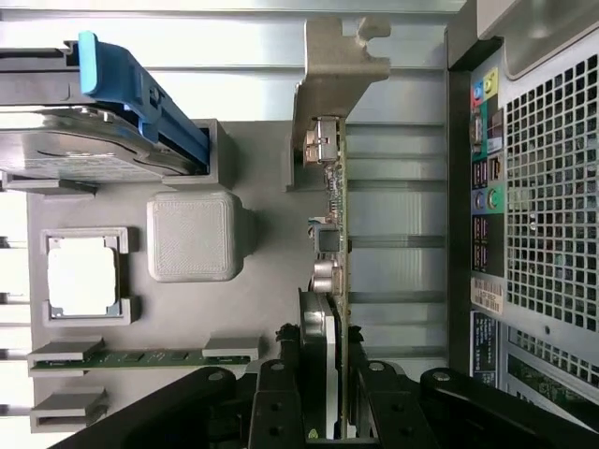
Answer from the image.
the holder tray near (263, 282) → the gpu near (329, 235) length (inches) ... 5.1
the gpu near (329, 235) depth estimate (inches) ... 5.7
estimated depth of the holder tray near (263, 282) (inches) ... 10.3
point (104, 31) camera depth (inches) ... 10.3
